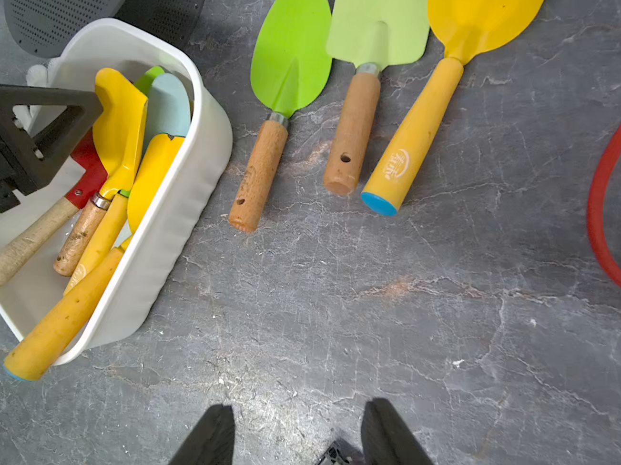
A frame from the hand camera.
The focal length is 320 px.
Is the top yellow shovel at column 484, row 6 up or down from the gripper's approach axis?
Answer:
In gripper coordinates, the vertical direction toward the top yellow shovel at column 484, row 6 is up.
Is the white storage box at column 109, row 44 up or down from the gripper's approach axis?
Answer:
To aim directly at the white storage box at column 109, row 44, the end effector must shift, in its own frame, up.
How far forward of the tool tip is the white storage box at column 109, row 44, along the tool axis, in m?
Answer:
Roughly 0.25 m ahead of the tips.
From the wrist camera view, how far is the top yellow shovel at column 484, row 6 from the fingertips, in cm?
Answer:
The fingertips are 26 cm from the top yellow shovel at column 484, row 6.
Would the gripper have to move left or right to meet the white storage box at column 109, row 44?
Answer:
Looks like left.
